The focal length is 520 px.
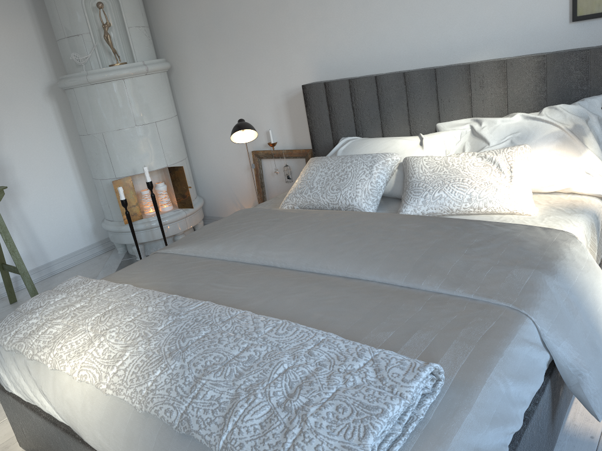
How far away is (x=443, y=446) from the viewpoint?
0.96m

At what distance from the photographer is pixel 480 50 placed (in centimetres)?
254

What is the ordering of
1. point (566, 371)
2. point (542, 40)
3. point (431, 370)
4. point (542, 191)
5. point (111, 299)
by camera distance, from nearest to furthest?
point (431, 370)
point (566, 371)
point (111, 299)
point (542, 191)
point (542, 40)

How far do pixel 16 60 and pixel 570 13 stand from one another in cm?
340

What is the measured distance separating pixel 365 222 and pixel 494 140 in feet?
2.69

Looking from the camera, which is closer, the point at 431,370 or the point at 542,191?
the point at 431,370

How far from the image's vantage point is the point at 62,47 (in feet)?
11.3

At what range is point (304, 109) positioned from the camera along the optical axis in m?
3.32

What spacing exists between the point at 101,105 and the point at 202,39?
835mm

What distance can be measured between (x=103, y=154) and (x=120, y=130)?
214 mm

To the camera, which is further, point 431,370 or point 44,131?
point 44,131

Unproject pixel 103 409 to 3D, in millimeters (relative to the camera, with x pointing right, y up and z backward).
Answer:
(-492, -433, -1296)

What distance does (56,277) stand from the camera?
149 inches

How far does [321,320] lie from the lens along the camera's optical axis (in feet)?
4.59

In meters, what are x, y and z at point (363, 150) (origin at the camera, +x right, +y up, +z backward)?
(0.32, 0.43, -2.68)

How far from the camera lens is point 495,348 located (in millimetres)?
1204

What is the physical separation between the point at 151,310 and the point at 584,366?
1.18 m

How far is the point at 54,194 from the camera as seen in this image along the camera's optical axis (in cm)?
386

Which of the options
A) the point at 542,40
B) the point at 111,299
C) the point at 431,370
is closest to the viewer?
the point at 431,370

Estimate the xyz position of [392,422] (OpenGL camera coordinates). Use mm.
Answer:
(170, -349, -970)

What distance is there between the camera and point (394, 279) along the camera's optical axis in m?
1.54

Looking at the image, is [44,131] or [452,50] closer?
[452,50]

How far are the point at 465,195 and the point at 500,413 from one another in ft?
3.45
